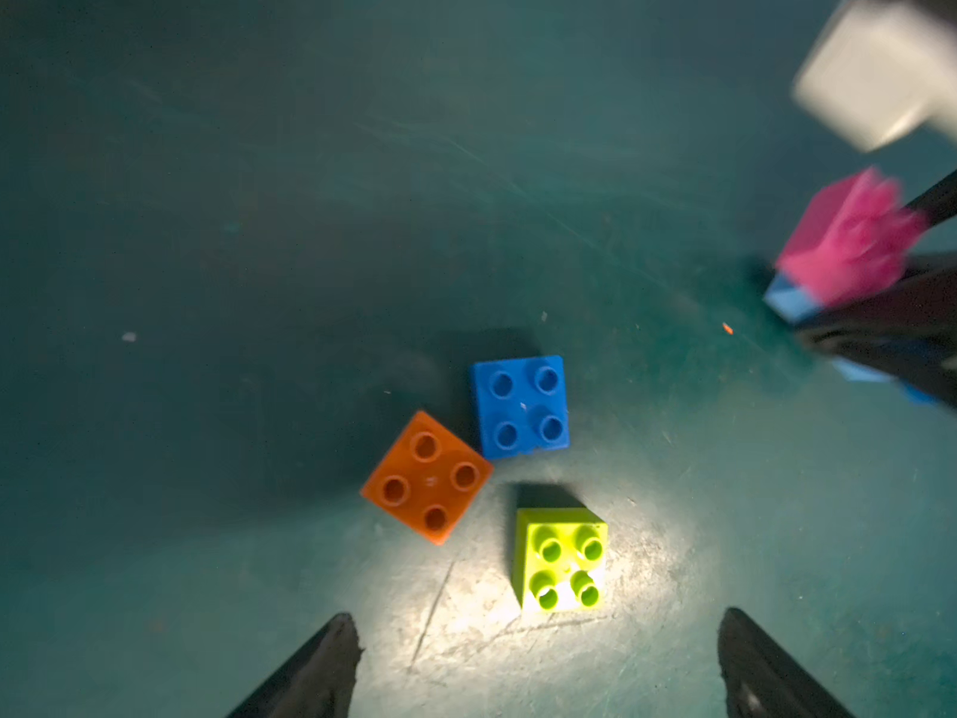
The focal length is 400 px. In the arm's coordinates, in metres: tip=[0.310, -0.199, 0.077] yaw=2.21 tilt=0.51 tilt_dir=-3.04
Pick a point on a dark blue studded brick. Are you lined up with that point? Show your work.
Dark blue studded brick: at (521, 407)
Where the gripper would land: (494, 512)
Offset right in the image ~ 0.006 m
Offset up in the image ~ 0.039 m
Image right, in the arm's axes = (cos(yaw), sin(yaw)) = (cos(2.21), sin(2.21)) = (-0.597, 0.803)
Image up, in the arm's axes = (-sin(yaw), cos(yaw)) = (-0.803, -0.597)
Move = offset right * image right + offset up * image up = 0.006 * (-0.597, 0.803) + 0.039 * (-0.803, -0.597) = (-0.035, -0.018) m
Goal = tip + move = (0.310, -0.199) + (-0.035, -0.018) = (0.275, -0.217) m
Length of the move = sqrt((-0.035)**2 + (-0.018)**2) = 0.039 m
Lined up (within 0.02 m)? 0.039 >= 0.02, so no
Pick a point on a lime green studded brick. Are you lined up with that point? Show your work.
Lime green studded brick: at (560, 557)
Where the gripper would land: (494, 512)
Offset right in the image ~ 0.019 m
Offset up in the image ~ -0.011 m
Image right, in the arm's axes = (cos(yaw), sin(yaw)) = (cos(2.21), sin(2.21)) = (-0.597, 0.803)
Image up, in the arm's axes = (-sin(yaw), cos(yaw)) = (-0.803, -0.597)
Move = offset right * image right + offset up * image up = 0.019 * (-0.597, 0.803) + (-0.011) * (-0.803, -0.597) = (-0.003, 0.022) m
Goal = tip + move = (0.310, -0.199) + (-0.003, 0.022) = (0.307, -0.177) m
Length of the move = sqrt((-0.003)**2 + 0.022**2) = 0.022 m
Lined up (within 0.02 m)? 0.022 >= 0.02, so no
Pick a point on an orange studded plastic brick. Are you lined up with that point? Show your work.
Orange studded plastic brick: at (427, 478)
Where the gripper would land: (494, 512)
Offset right in the image ~ -0.025 m
Offset up in the image ~ 0.018 m
Image right, in the arm's axes = (cos(yaw), sin(yaw)) = (cos(2.21), sin(2.21)) = (-0.597, 0.803)
Image up, in the arm's axes = (-sin(yaw), cos(yaw)) = (-0.803, -0.597)
Move = offset right * image right + offset up * image up = -0.025 * (-0.597, 0.803) + 0.018 * (-0.803, -0.597) = (0.000, -0.031) m
Goal = tip + move = (0.310, -0.199) + (0.000, -0.031) = (0.310, -0.230) m
Length of the move = sqrt(0.000**2 + (-0.031)**2) = 0.031 m
Lined up (within 0.02 m)? 0.031 >= 0.02, so no
